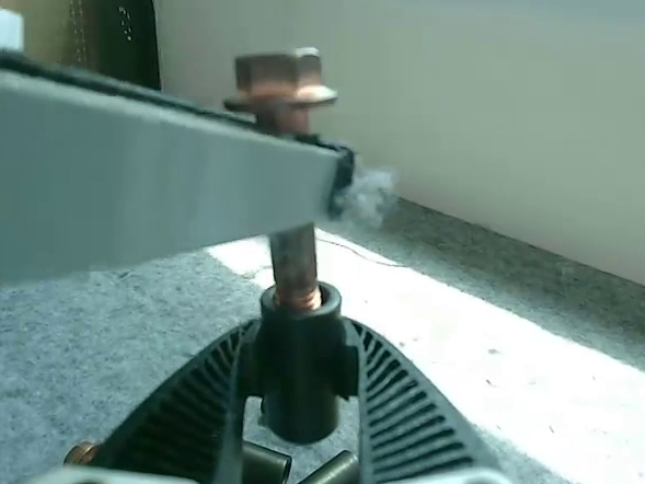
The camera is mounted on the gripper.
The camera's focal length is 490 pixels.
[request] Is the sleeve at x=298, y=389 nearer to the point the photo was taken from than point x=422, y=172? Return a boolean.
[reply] true
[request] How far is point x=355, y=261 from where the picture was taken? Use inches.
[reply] roughly 17 inches
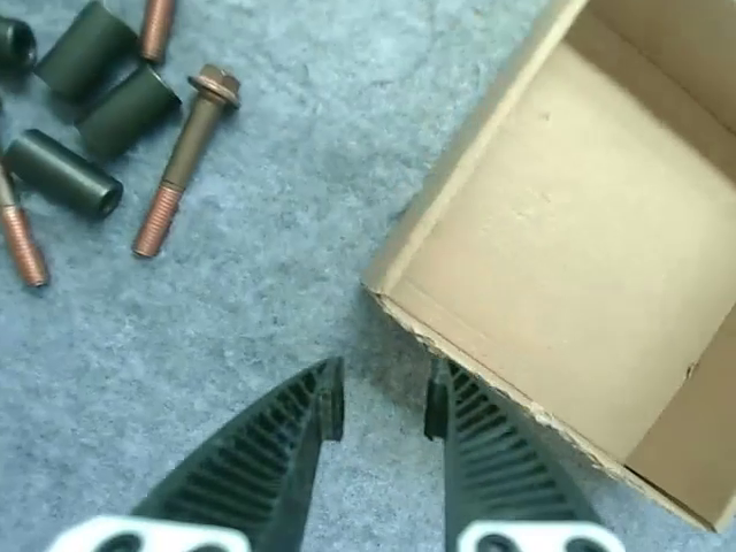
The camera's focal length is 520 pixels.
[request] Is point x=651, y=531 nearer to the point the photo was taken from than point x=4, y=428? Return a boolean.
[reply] false
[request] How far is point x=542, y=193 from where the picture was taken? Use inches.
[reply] roughly 9 inches
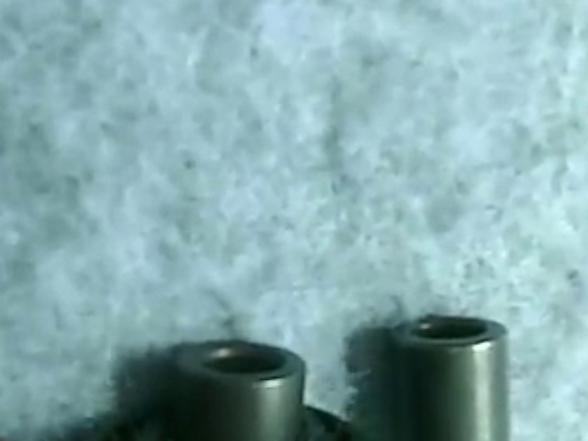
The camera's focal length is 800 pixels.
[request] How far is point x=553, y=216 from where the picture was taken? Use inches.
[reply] roughly 5 inches
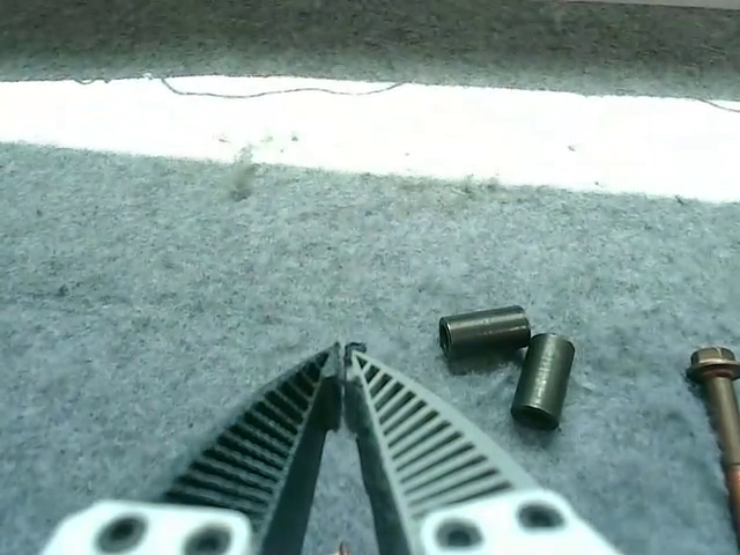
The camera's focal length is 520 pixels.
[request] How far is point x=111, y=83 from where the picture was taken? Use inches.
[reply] roughly 13 inches
